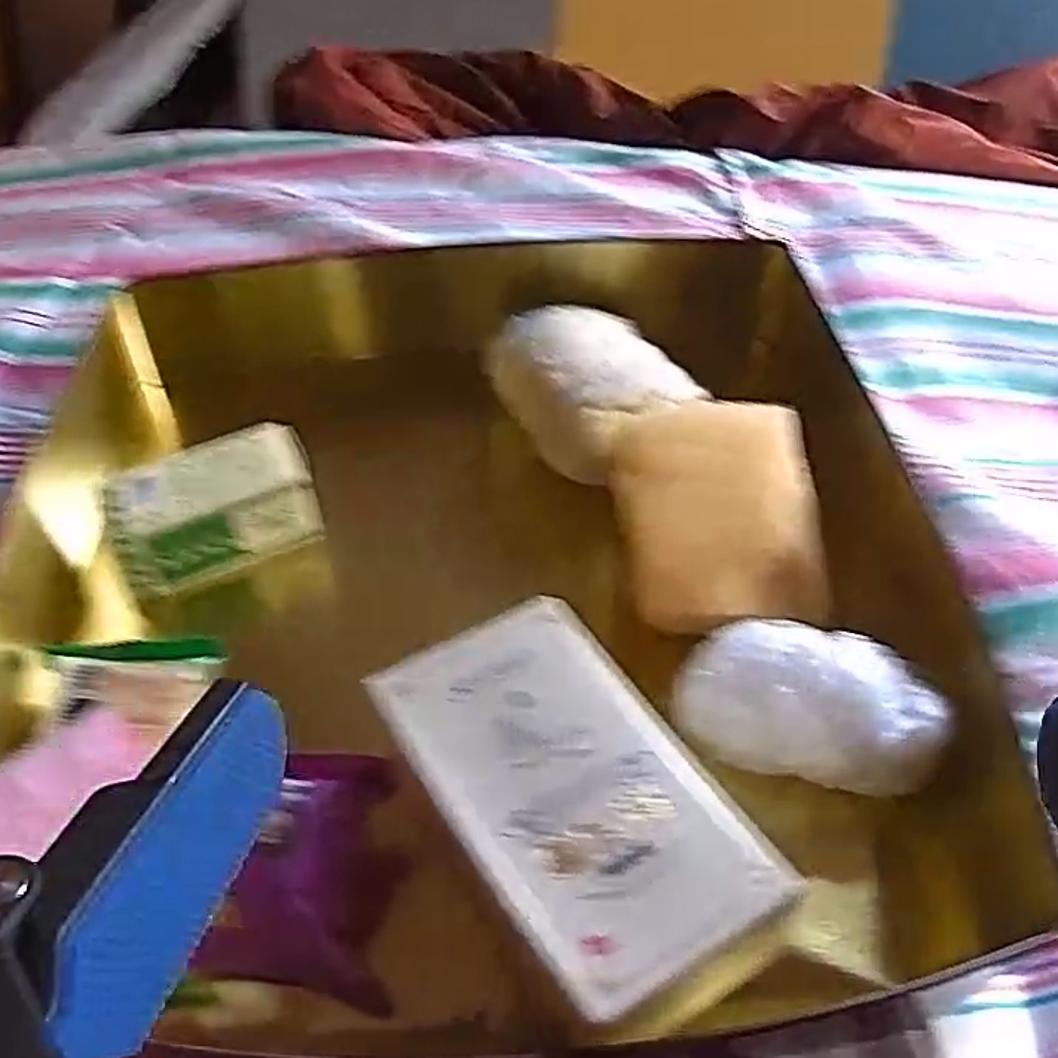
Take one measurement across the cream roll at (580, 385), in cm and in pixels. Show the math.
Actual size ~ 5.6 cm
Endpoints: (528, 438), (637, 329)
Size in the image = sqrt((637 - 528)**2 + (438 - 329)**2) = 154 px
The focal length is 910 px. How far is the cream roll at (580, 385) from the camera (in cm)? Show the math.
Depth = focal length * actual size / size in the image = 910 * 5.6 / 154 = 33.1 cm
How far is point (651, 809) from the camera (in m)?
0.180
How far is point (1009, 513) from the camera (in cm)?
32.7
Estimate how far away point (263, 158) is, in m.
0.491
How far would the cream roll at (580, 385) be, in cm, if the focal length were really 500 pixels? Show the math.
Depth = focal length * actual size / size in the image = 500 * 5.6 / 154 = 18.2 cm
